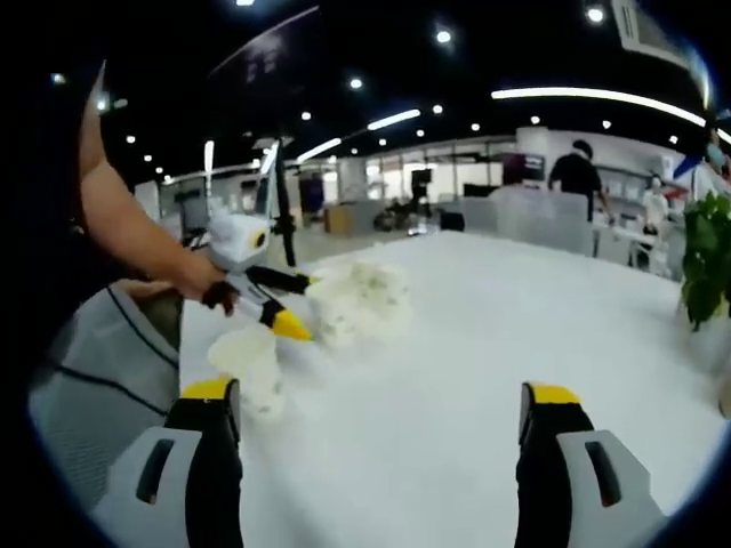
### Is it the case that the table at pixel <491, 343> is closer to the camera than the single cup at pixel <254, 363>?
No.

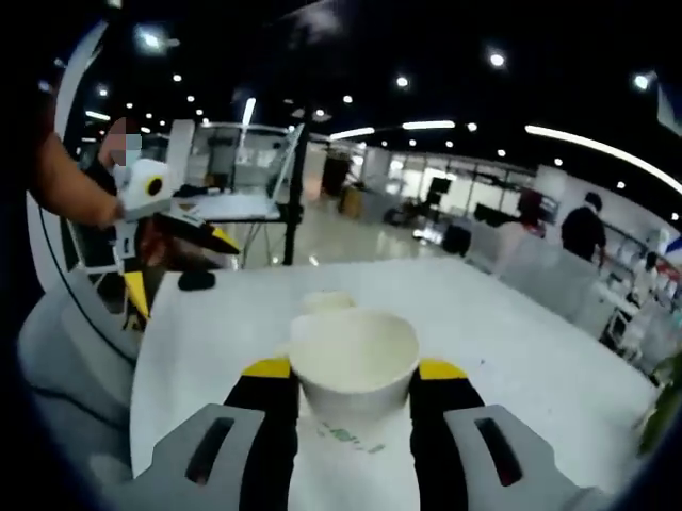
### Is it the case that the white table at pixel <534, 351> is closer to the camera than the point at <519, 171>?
Yes.

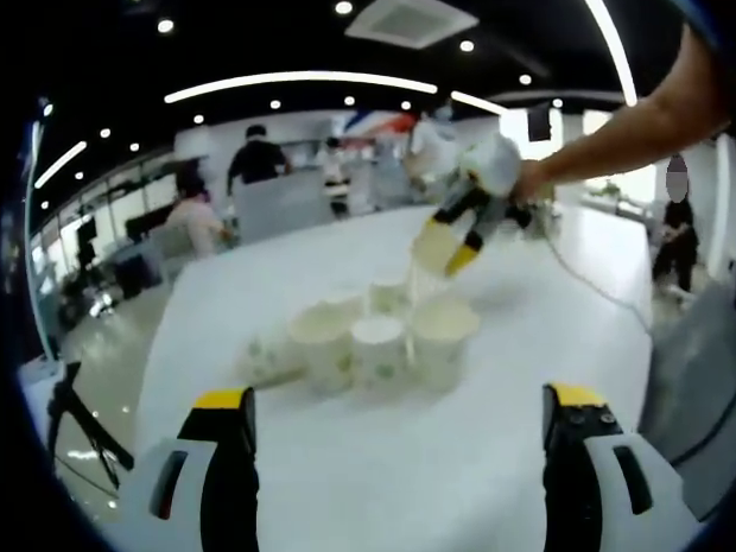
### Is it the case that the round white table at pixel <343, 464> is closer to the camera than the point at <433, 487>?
No.

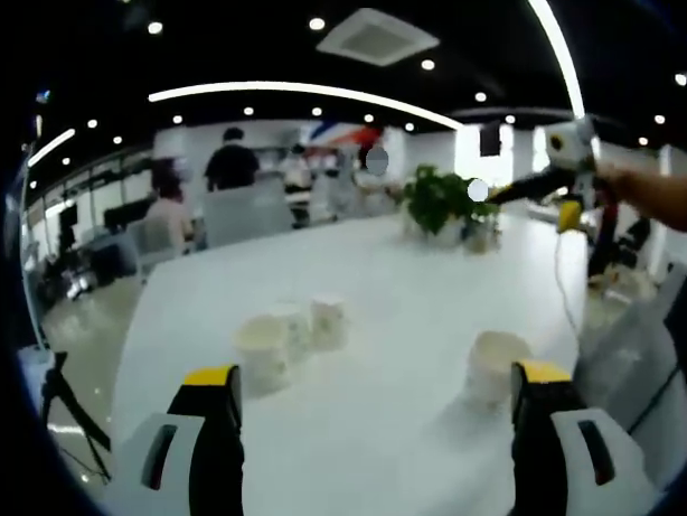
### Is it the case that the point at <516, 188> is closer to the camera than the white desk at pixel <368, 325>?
Yes.

